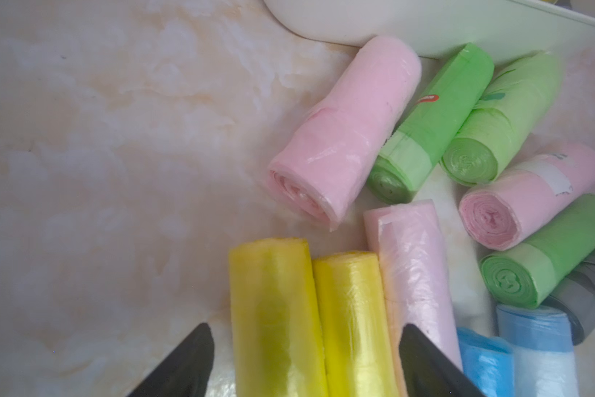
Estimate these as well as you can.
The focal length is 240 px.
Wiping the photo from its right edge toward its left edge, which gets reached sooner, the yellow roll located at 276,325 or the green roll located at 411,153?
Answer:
the green roll
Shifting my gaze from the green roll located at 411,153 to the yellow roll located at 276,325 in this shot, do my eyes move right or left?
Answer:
left
